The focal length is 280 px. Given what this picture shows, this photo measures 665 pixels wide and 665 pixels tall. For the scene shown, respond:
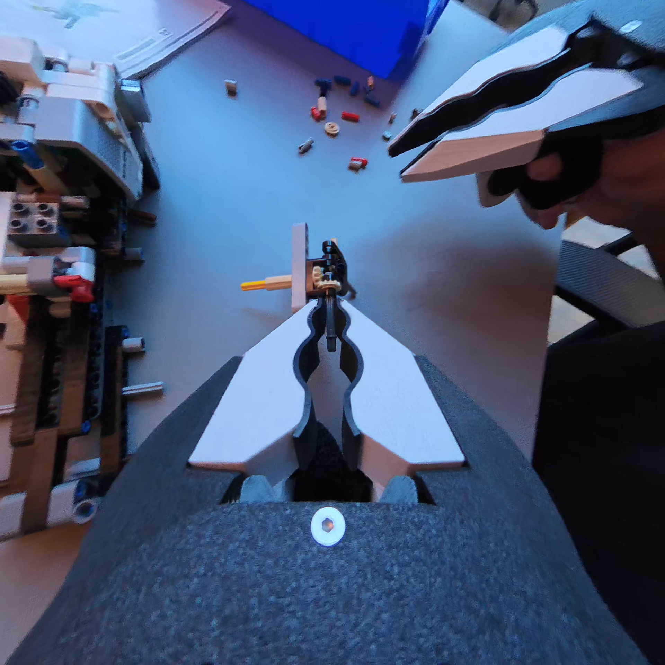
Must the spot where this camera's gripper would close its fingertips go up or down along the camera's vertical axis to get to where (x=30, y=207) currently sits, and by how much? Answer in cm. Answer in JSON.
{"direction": "up", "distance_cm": 3.7}

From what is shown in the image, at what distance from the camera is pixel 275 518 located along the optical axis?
0.166 feet

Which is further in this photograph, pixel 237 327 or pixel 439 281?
pixel 439 281

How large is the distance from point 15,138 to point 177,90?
0.523 feet

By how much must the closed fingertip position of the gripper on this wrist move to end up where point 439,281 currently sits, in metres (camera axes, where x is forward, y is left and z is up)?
(0.061, -0.082, 0.024)

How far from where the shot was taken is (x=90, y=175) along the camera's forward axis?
0.447 feet

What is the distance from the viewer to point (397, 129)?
0.866ft

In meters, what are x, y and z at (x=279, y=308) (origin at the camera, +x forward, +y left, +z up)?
(0.177, 0.033, 0.015)

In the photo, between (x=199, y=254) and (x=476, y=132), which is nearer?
(x=476, y=132)

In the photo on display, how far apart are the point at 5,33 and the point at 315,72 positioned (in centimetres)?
22.4

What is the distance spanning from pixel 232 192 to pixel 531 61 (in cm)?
18.7

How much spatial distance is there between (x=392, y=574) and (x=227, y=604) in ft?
0.083

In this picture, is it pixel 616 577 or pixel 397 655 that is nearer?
pixel 397 655

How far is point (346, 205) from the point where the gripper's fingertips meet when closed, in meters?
0.108

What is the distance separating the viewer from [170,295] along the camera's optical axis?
0.164 meters

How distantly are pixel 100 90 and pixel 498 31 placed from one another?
52.3 cm

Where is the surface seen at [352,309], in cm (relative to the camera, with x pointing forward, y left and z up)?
(12.4, -0.9, 1.0)

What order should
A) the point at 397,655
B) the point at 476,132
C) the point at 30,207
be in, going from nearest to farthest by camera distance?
the point at 397,655
the point at 30,207
the point at 476,132

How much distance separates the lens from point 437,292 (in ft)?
0.687

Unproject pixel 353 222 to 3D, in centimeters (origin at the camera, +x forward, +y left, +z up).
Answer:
(21.4, -1.6, 8.4)

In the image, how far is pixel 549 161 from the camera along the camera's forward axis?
143 mm

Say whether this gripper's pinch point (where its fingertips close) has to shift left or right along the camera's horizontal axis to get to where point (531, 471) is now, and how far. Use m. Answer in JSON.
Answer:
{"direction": "right", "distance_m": 0.045}

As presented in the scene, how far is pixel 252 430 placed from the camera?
2.80 inches

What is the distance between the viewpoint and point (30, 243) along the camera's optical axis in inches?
4.56

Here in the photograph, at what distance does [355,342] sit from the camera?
0.103 meters

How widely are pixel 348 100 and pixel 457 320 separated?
9.02 inches

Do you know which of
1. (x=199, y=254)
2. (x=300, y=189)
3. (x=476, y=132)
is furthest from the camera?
(x=300, y=189)
